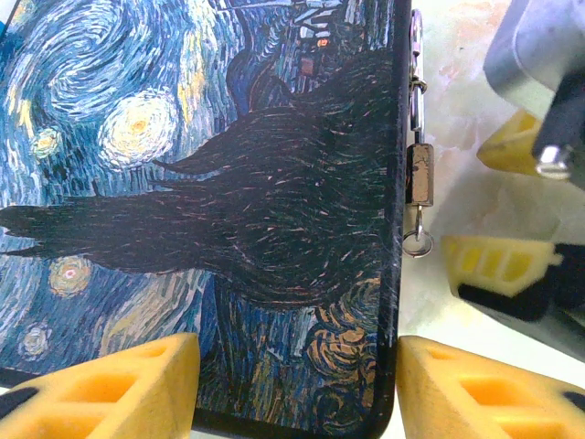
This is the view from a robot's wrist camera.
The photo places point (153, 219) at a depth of 0.117 m.
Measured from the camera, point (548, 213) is 0.166 m away.
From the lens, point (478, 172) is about 0.180 m away.
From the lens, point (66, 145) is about 0.132 m away.
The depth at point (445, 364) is 0.073 m.
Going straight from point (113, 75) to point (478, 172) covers 0.171 m.
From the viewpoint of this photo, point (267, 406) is 0.095 m away.
